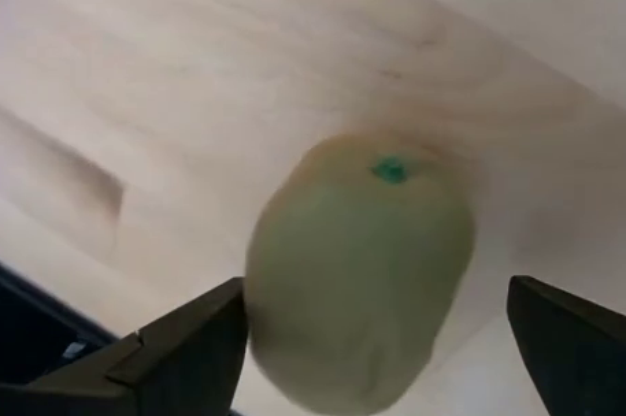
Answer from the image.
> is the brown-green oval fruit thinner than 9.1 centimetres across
yes
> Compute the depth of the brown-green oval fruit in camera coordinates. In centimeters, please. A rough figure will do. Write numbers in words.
eight centimetres
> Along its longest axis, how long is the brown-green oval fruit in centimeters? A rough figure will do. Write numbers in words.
seven centimetres
